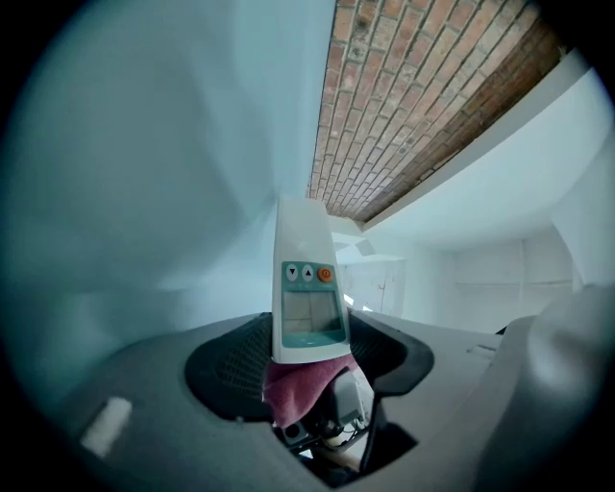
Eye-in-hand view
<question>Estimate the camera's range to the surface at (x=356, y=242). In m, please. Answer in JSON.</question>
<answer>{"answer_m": 1.789}</answer>
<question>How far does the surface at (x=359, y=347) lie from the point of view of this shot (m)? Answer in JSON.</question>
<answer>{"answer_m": 0.074}</answer>
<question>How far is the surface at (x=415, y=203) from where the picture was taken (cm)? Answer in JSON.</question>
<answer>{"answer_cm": 79.2}</answer>
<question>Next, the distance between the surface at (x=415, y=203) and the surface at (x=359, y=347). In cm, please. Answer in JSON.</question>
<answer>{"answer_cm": 100.7}</answer>
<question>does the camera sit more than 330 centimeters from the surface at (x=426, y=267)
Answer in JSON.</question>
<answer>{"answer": false}</answer>
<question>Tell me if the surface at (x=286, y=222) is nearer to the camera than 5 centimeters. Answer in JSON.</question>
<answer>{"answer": false}</answer>
